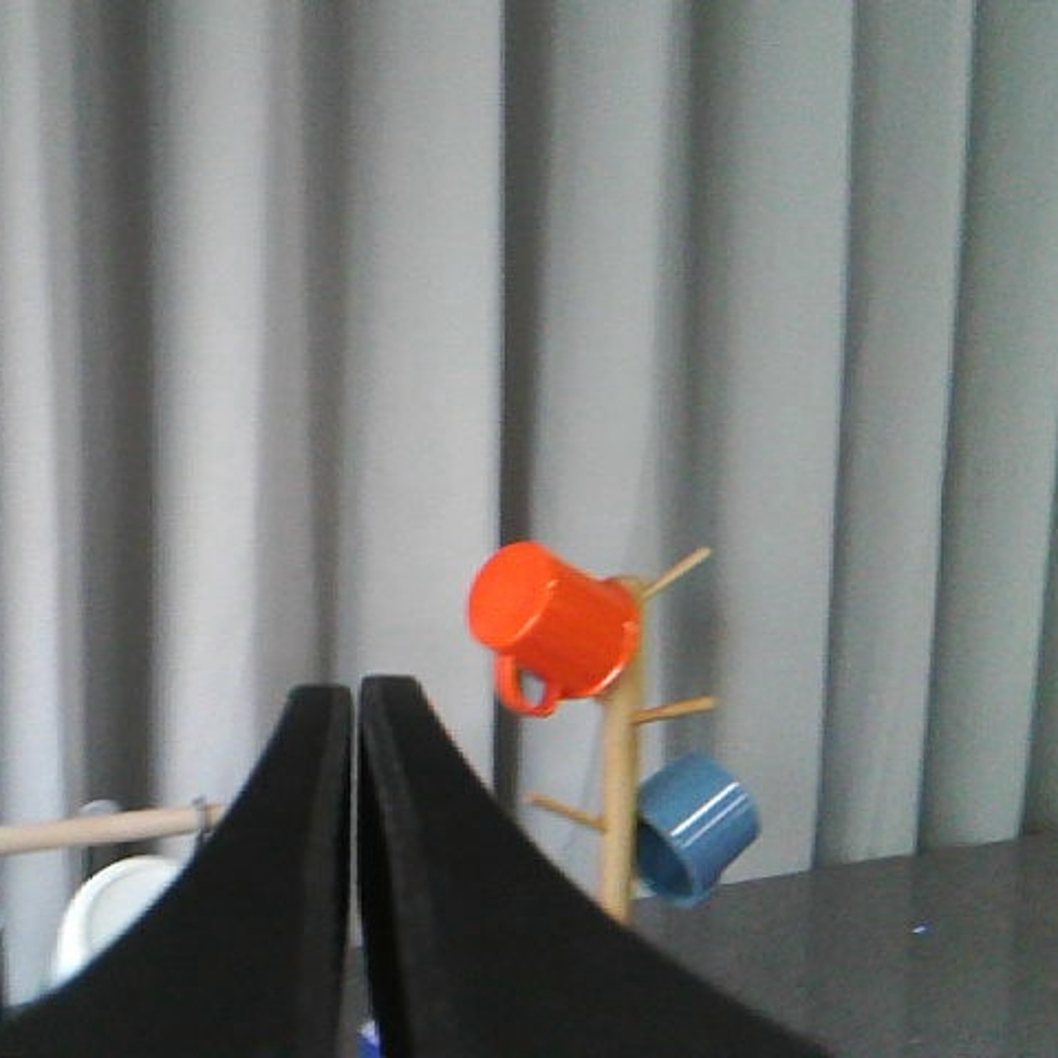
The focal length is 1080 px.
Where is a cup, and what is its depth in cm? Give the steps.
Pixel: (563, 627)
Edges: (470, 600), (619, 672)
Apparent size = sqrt((619 - 470)**2 + (672 - 600)**2) = 165 px
True size ~ 9.0 cm
Depth = focal length * true size / apparent size = 1080 * 9.0 / 165 = 58.9 cm
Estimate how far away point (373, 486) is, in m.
0.737
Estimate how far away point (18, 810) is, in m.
0.653
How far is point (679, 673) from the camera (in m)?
0.863
